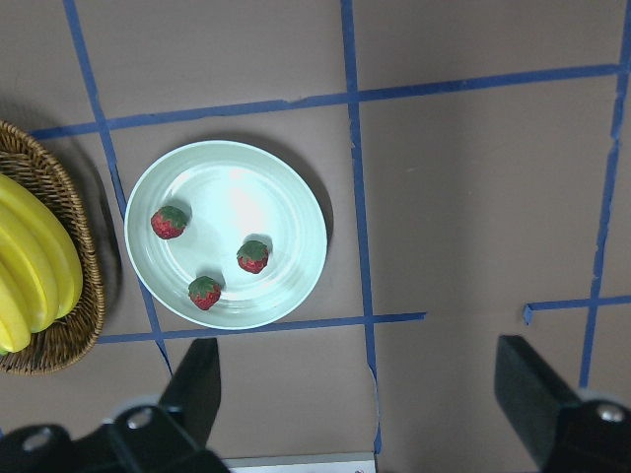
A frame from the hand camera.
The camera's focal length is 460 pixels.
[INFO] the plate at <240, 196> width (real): 19.5 centimetres
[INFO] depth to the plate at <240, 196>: 45.1 centimetres
